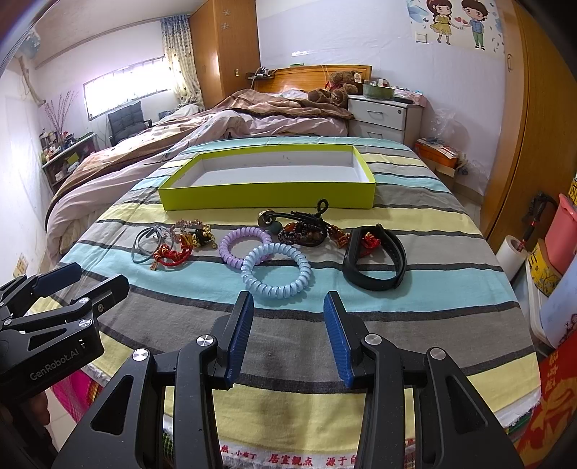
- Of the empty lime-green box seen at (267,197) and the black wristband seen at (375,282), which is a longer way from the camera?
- The empty lime-green box.
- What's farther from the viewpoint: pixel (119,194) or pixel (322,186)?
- Pixel (119,194).
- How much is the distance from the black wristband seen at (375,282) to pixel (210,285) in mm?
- Around 132 mm.
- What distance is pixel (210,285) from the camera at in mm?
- Around 175 mm.
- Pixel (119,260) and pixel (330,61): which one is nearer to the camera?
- Pixel (119,260).
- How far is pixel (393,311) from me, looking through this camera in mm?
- Around 143 mm.
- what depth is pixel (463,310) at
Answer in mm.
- Around 131 mm.
